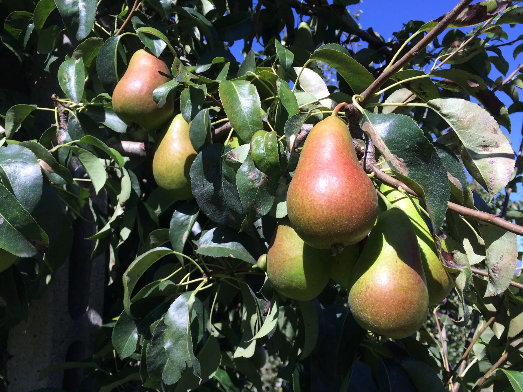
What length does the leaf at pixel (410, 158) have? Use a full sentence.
Tip to tip, the leaf at pixel (410, 158) measures about 96 millimetres.
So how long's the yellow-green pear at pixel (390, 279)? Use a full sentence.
The overall length of the yellow-green pear at pixel (390, 279) works out to 100 millimetres.
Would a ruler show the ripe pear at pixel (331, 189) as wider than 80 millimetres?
nope
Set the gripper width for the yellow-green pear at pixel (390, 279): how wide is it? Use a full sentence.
The estimated width of the yellow-green pear at pixel (390, 279) is 57 millimetres.
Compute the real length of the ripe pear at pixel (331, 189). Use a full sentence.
End to end, the ripe pear at pixel (331, 189) spans about 93 millimetres.
